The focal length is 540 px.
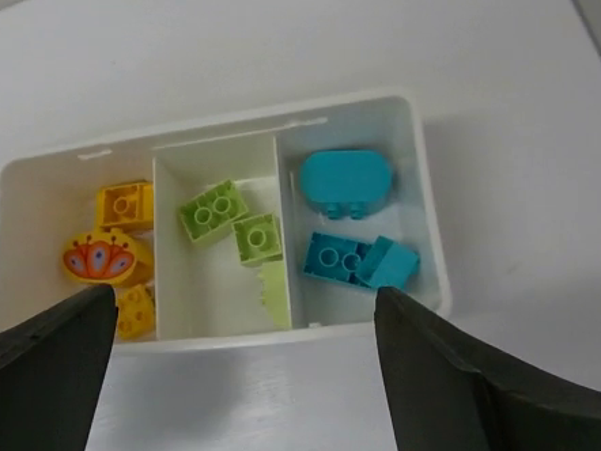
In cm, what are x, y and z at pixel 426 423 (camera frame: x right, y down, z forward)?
(2.4, 3.8, 10.3)

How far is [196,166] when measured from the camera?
0.378 m

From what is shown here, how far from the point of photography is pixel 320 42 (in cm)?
44.0

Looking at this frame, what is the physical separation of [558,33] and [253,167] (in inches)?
9.84

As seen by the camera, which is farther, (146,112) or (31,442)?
(146,112)

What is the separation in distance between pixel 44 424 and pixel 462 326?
1.036 feet

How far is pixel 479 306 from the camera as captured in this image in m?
0.372

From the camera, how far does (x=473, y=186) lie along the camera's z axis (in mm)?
393

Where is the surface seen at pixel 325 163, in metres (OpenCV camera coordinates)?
(0.017, -0.043, 0.374)

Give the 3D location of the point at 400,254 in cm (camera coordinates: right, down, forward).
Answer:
(6.0, 1.8, 32.9)

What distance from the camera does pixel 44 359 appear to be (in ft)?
0.328

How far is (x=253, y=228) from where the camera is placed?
0.392m

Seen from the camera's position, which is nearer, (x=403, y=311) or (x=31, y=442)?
(x=31, y=442)

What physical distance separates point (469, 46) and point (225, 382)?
1.032 ft

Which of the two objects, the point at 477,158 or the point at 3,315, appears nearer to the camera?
the point at 3,315

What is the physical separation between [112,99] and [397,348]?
1.339ft

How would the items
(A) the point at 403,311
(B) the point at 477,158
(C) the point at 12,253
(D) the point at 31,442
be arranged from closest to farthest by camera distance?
(D) the point at 31,442
(A) the point at 403,311
(C) the point at 12,253
(B) the point at 477,158

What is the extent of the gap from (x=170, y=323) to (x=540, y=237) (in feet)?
0.847

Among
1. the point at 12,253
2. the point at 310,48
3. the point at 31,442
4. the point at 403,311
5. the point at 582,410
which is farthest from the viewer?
the point at 310,48

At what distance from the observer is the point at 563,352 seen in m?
0.357

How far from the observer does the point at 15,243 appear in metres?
0.354

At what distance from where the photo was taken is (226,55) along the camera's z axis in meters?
0.452

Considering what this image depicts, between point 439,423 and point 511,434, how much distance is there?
0.029 m
